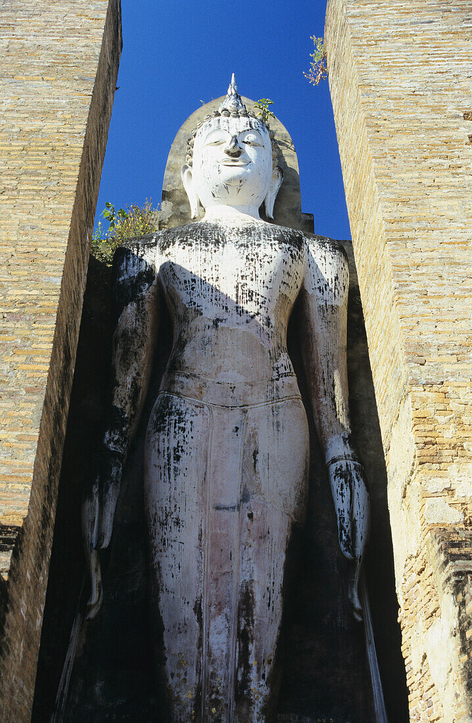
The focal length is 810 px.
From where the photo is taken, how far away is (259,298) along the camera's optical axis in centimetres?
583

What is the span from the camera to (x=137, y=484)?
564 centimetres

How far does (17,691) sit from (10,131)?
376 cm

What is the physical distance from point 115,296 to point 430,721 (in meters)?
3.68

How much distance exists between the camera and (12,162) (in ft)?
18.3

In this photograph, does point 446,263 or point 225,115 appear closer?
point 446,263

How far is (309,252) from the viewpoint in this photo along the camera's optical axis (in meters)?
6.31

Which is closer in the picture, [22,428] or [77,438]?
[22,428]

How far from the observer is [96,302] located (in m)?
6.55

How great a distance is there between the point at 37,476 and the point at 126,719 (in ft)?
5.18

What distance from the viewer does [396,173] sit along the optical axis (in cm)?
555

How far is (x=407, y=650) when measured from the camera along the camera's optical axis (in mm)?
4426

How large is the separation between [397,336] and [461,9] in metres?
3.31

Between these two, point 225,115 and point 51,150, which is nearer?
point 51,150

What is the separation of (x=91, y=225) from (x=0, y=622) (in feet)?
10.8

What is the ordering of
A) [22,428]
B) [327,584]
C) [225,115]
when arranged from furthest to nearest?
[225,115], [327,584], [22,428]

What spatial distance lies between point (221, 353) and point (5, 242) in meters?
1.60

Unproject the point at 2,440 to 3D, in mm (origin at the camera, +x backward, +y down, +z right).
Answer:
(-4309, 422, -1242)

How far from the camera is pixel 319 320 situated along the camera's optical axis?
607cm

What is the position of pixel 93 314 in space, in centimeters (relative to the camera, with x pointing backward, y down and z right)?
(-649, -38, -115)

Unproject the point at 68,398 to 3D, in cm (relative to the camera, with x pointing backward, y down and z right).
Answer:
(-515, 24, -107)

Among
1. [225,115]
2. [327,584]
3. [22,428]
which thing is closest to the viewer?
[22,428]

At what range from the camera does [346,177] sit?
21.7 feet
